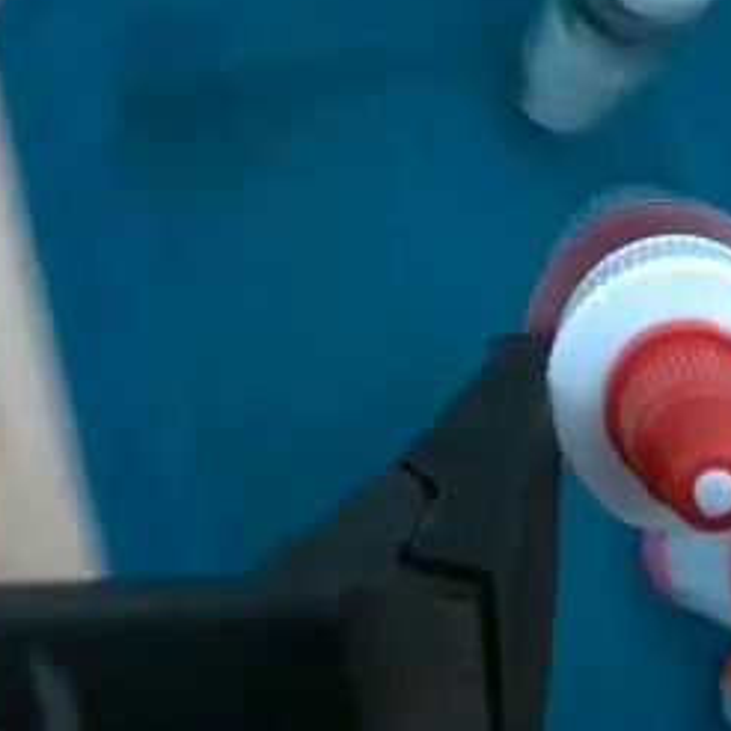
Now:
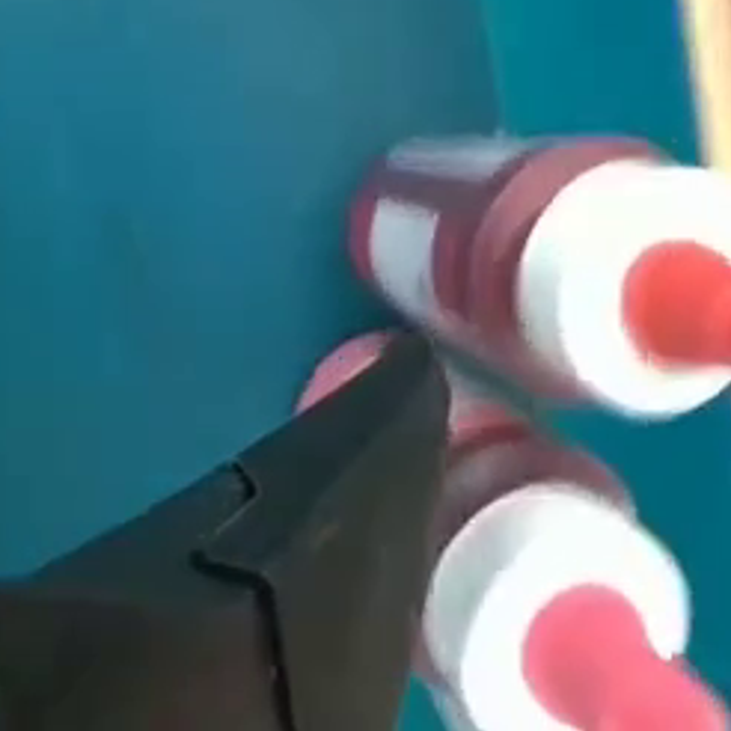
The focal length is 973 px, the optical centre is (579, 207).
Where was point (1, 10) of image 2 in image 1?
[437, 327]
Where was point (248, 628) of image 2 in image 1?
on the gripper
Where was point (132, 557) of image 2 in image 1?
on the gripper
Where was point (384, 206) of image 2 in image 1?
hidden
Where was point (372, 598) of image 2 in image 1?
on the gripper
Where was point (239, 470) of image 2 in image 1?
on the gripper
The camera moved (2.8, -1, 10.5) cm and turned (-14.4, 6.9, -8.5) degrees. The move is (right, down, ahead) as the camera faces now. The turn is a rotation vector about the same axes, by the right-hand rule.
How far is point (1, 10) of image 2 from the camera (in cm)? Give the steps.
Match in image 1: (437, 327)
Lens distortion: small
With the camera's turn undone = (437, 327) rotated by (14.4, -6.9, 8.5) degrees = (315, 50)
Shift in x = 315 − 1 = 314 px
Pixels from centre = 315 − 579 = -264 px
Depth = (focal length × move right − pixels from centre × move ahead) ÷ shift = (973 × 2.8 − (-264) × 10.5) ÷ 314 = (2724.4 − (-2772)) ÷ 314 = 5496.4 ÷ 314 = 17.5 cm
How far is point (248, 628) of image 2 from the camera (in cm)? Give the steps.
Match in image 1: it moves with the camera, so can't triangulate
Depth by eye ≈ 5.7 cm
